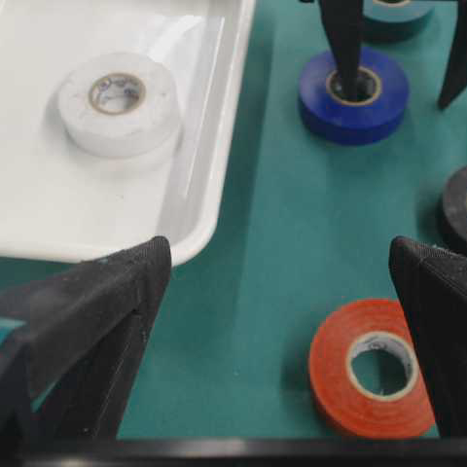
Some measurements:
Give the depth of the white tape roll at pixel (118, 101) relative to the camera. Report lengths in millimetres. 426
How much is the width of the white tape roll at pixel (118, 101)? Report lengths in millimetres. 75
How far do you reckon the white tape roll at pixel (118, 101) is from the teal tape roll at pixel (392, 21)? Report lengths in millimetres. 207
